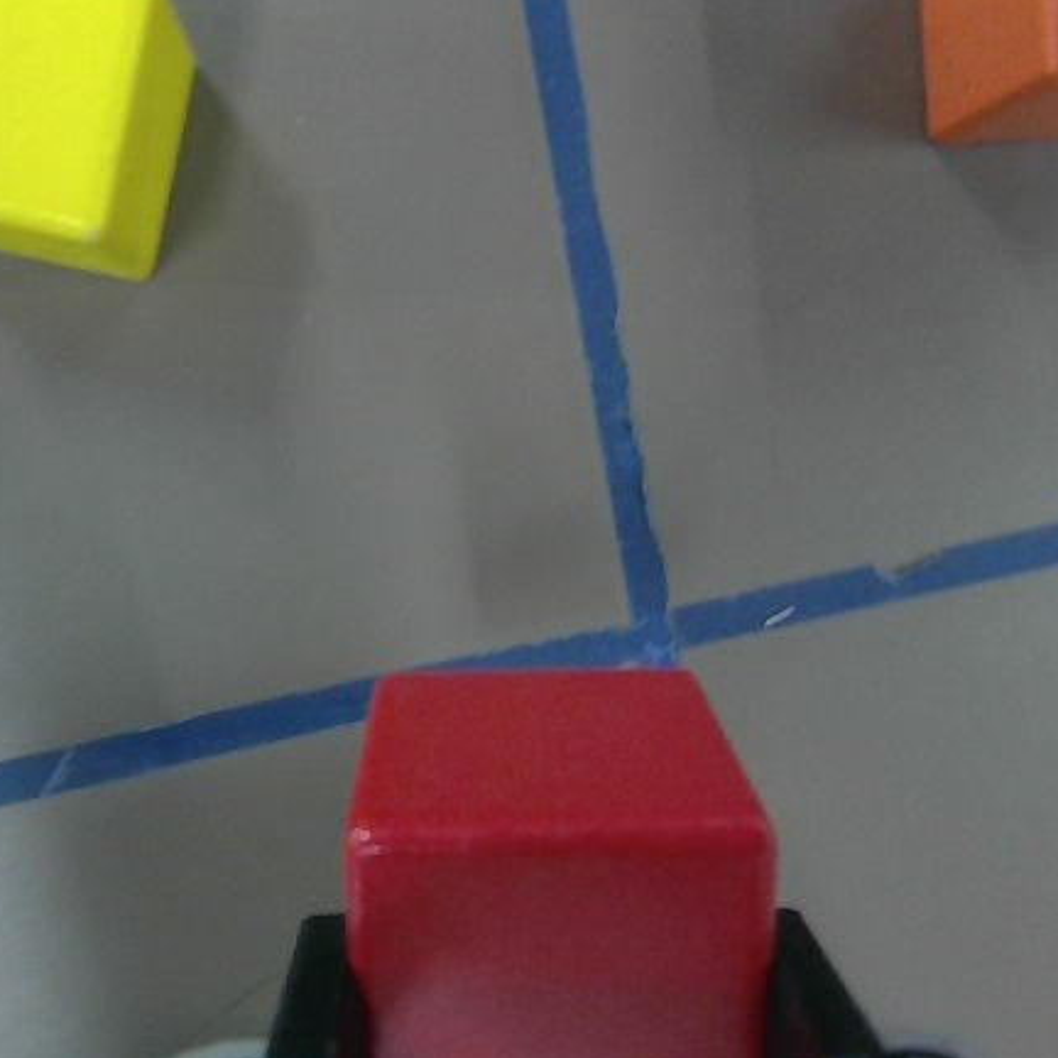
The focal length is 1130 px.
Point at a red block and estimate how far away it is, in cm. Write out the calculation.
Pixel: (564, 838)
Opposite edges: (348, 911), (772, 911)
Size in the image = 772 − 348 = 424 px
Real size ≈ 5.0 cm
Distance = focal length × real size ÷ size in the image = 1130 × 5.0 ÷ 424 = 13.3 cm
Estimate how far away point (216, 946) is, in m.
0.241
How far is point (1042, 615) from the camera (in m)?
0.241
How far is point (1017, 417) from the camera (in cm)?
23.8
